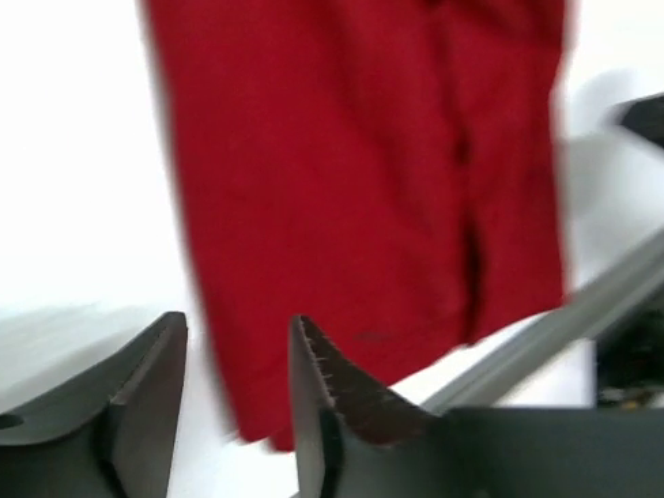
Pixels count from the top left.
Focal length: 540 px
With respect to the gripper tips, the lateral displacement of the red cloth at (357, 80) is 4.9 centimetres right.
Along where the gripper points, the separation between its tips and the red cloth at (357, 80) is 13.1 centimetres.
